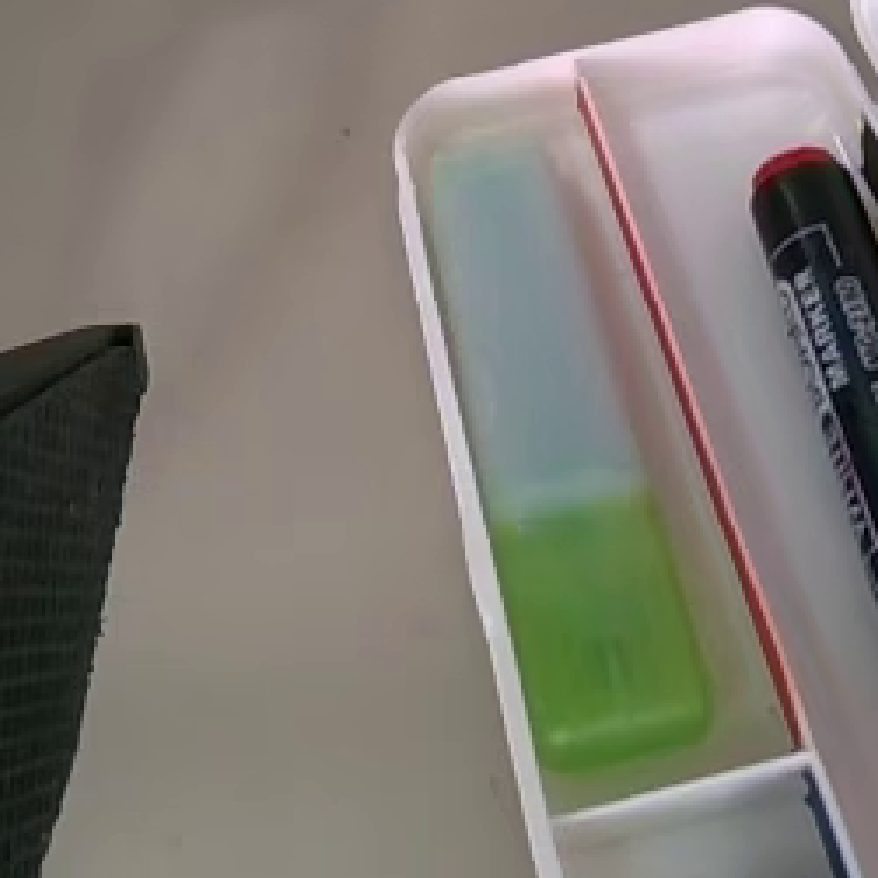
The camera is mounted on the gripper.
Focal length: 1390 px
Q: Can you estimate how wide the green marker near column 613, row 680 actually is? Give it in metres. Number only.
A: 0.025
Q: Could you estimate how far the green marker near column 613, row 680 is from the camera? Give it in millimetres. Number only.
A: 193
